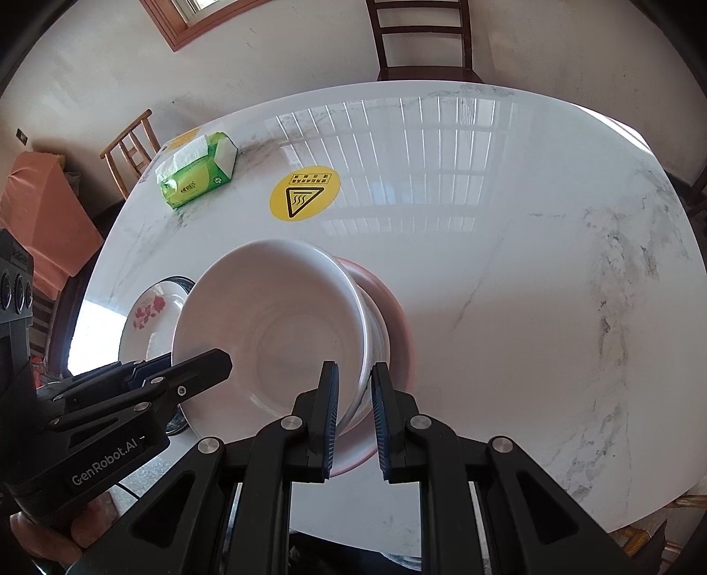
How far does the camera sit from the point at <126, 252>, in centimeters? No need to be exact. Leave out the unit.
42
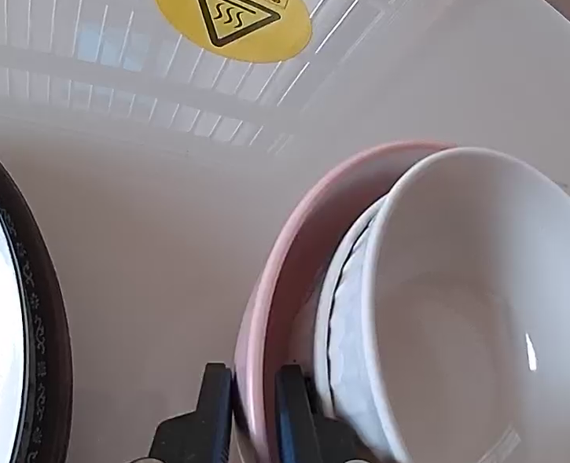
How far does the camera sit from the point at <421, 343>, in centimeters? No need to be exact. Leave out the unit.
15
